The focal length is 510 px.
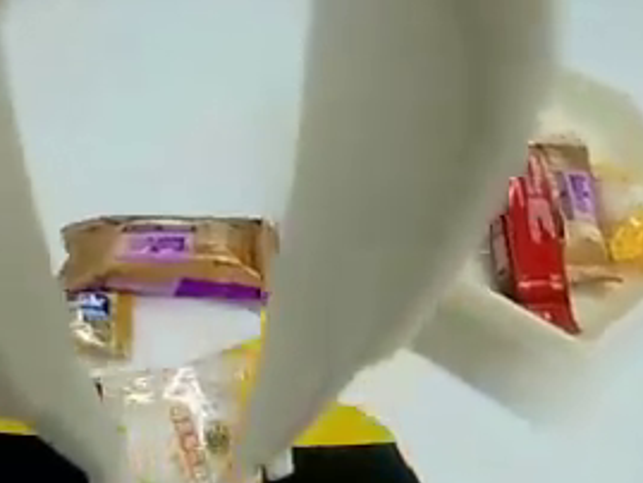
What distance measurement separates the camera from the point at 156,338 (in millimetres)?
172

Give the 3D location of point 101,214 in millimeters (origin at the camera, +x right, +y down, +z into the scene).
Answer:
(-97, -11, 208)

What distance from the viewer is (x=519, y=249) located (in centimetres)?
17.9

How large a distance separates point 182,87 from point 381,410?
216 mm

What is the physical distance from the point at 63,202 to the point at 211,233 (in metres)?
0.081

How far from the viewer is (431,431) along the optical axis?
16.2 centimetres

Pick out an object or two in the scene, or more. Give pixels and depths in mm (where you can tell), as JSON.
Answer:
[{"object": "white container", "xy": [505, 367], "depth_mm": 182}, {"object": "clear food packet", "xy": [170, 417]}, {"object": "white table", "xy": [170, 68], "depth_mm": 296}]

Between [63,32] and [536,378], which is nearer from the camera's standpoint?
[536,378]

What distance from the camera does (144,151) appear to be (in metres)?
0.239

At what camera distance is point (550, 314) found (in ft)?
0.554

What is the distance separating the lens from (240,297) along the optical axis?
180 mm

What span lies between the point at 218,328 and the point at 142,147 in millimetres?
115

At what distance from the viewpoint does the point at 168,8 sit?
36.4 cm

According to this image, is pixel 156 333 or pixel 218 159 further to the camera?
pixel 218 159

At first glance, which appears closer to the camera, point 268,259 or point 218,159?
point 268,259

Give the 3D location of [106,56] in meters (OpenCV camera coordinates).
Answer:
(-0.143, -0.126, 0.302)

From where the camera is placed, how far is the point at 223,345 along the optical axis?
0.572 feet

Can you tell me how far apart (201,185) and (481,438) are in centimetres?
16.2
